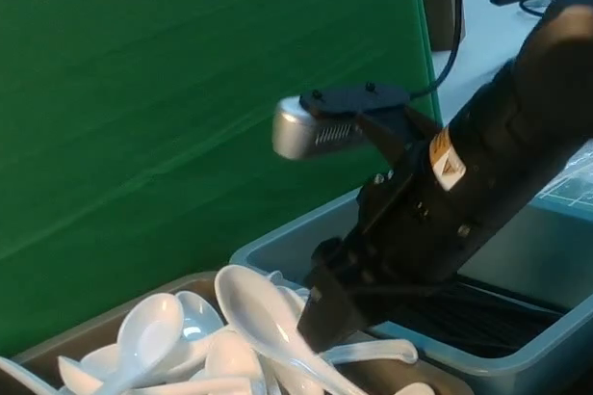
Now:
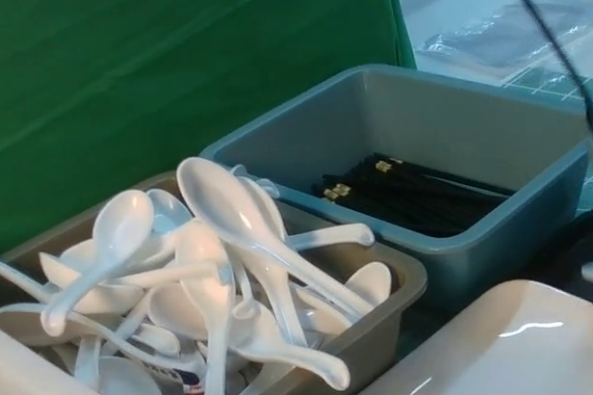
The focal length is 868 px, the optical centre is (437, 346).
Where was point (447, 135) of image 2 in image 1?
[487, 245]
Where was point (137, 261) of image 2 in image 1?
[162, 370]
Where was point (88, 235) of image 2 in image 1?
[112, 340]
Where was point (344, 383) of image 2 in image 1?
out of view
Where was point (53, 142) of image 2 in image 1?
[82, 238]
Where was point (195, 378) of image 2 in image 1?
out of view
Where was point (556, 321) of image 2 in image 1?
out of view
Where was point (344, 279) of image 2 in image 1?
out of view
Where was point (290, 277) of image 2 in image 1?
out of view
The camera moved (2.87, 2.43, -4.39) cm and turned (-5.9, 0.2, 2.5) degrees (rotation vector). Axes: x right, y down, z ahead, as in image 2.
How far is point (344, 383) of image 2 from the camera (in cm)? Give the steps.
Same point in image 1: out of view, so can't triangulate
Depth ~ 48.7 cm
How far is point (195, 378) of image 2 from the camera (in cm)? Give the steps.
Same point in image 1: out of view, so can't triangulate
Depth ~ 54.3 cm
